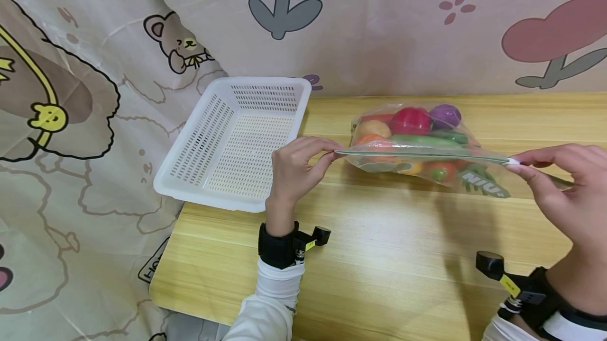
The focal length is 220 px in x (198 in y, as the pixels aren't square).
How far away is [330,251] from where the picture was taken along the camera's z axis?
1.364ft

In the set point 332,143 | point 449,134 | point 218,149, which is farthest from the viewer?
point 218,149

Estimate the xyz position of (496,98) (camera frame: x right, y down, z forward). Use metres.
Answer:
(0.441, -0.179, 0.487)

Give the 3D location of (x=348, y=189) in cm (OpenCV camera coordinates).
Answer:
(10.4, 4.4, 46.5)

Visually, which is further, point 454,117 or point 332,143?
point 454,117

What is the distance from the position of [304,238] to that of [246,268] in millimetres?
184

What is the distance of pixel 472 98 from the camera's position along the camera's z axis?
498 mm

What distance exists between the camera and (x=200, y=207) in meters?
0.513

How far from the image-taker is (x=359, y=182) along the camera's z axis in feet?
1.542

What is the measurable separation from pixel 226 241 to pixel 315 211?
203 mm

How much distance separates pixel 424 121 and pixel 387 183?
0.153 metres

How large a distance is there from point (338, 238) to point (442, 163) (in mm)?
235

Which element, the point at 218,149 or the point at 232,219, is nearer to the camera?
the point at 232,219

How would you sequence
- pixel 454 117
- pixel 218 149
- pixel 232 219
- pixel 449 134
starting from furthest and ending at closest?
pixel 218 149 > pixel 232 219 > pixel 454 117 > pixel 449 134

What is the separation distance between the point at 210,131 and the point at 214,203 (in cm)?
24.2

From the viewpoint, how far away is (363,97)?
582 mm

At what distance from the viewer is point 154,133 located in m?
0.448

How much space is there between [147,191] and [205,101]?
0.262 meters

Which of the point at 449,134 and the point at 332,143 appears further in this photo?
the point at 449,134

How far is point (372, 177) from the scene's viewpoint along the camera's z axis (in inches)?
18.37

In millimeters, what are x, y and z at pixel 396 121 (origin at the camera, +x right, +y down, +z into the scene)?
(192, -109, 434)

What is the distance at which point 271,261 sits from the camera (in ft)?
1.036

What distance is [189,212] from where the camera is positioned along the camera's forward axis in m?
0.513
